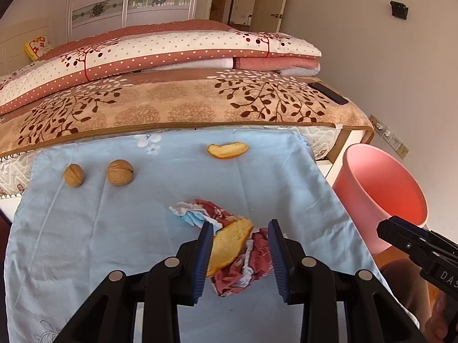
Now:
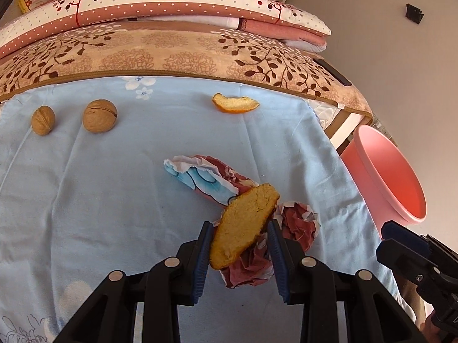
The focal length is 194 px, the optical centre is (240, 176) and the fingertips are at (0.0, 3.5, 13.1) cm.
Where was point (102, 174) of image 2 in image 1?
[126, 217]
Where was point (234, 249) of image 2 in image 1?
[217, 267]
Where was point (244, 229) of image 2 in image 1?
[227, 252]
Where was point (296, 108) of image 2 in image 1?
[285, 142]
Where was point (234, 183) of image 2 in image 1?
[221, 219]
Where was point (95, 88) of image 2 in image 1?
[113, 146]
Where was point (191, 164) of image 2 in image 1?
[187, 209]
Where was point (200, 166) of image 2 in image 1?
[193, 210]
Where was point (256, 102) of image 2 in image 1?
[247, 145]
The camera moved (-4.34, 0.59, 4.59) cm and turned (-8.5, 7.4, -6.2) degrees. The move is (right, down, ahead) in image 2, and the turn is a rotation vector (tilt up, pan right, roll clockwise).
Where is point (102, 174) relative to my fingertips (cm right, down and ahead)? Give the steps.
Match in image 1: (126, 217)
Lens distortion: too large to triangulate
Estimated depth ≈ 13.8 cm
Right of the camera ≈ -12.0 cm
Down from the camera ≈ -0.2 cm
From the fingertips = (right, down, depth) - fingertips = (-12.0, -0.2, 13.8) - (0.0, 3.5, 13.1) = (-12.0, -3.7, 0.7) cm
Between the fingers? no
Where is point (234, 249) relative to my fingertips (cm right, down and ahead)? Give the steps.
Match in image 1: (217, 267)
Lens distortion: small
Without the rotation = (217, 267) rotated by (8.5, -7.4, 6.2) degrees = (185, 232)
Disparity in x = 185 - 234 = -49 px
Pixels from centre = 185 - 240 = -55 px
Depth = (focal length × move right - pixels from centre × move ahead) / disparity = (194 × (-4.34) - (-55) × 4.59) / (-49) = (-841.96 - (-252.45)) / (-49) = -589.51 / (-49) = 12.0 cm
Right of the camera ≈ -0.4 cm
Down from the camera ≈ 4.8 cm
From the fingertips = (right, down, depth) - fingertips = (-0.4, 4.8, 12.0) - (0.0, 3.5, 13.1) = (-0.4, 1.3, -1.1) cm
Between the fingers? yes
